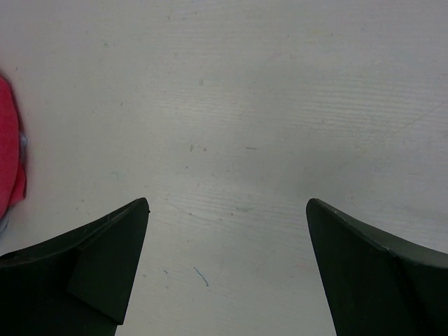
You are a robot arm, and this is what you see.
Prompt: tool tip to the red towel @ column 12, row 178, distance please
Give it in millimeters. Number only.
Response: 356

